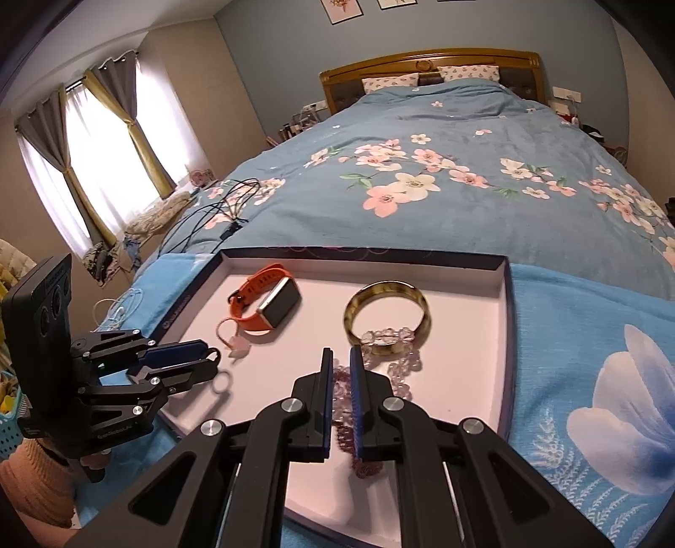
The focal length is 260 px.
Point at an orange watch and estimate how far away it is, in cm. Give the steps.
Location: (282, 299)
Edges: (238, 326), (290, 274)
Apparent size = √((290 - 238)² + (326 - 274)²) = 74 px
Real size ≈ 6.2 cm
Depth = focal length × real size / apparent size = 260 × 6.2 / 74 = 21.8 cm
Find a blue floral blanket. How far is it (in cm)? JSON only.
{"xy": [401, 181], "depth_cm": 44.0}
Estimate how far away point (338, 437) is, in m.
0.136
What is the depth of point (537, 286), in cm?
15.3
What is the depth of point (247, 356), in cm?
20.0
